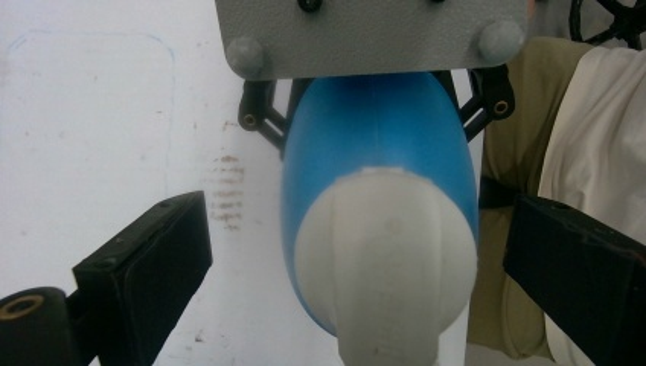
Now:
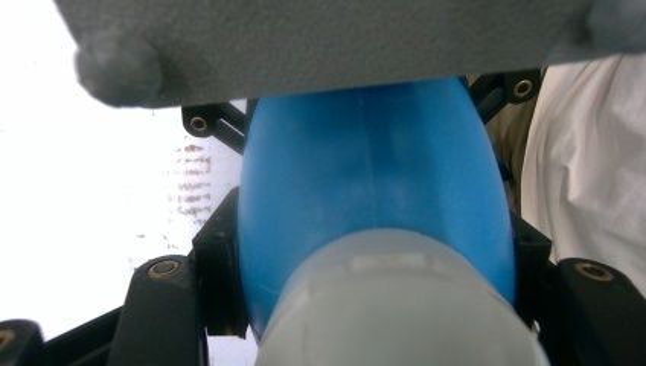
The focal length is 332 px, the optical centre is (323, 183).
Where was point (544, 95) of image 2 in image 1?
[558, 126]
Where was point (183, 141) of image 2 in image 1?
[220, 152]
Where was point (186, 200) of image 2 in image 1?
[219, 207]
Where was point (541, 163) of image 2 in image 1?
[556, 189]
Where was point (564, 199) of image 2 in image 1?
hidden
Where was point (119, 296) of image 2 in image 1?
hidden
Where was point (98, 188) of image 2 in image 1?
[140, 191]
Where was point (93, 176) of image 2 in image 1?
[137, 180]
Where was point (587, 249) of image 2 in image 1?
hidden
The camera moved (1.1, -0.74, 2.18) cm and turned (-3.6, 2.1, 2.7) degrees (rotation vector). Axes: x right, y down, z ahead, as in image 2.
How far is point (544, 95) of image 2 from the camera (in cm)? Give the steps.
In image 1: (558, 126)
Lens distortion: small
Without the rotation = (558, 126) rotated by (3.6, -2.1, -2.7) degrees = (540, 95)
Disparity in x = 540 - 544 = -4 px, too small to triangulate
Depth ≈ 34.5 cm
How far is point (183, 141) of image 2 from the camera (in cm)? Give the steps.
In image 1: (220, 152)
Lens distortion: small
Without the rotation = (220, 152) rotated by (3.6, -2.1, -2.7) degrees = (204, 136)
Disparity in x = 204 - 183 = 21 px
Pixels from centre = 204 - 323 = -119 px
Depth = (focal length · move right - pixels from centre · move ahead) / disparity = (332 · 1.1 - (-119) · 2.18) / 21 = (365.2 - (-259.42)) / 21 = 624.62 / 21 = 29.7 cm
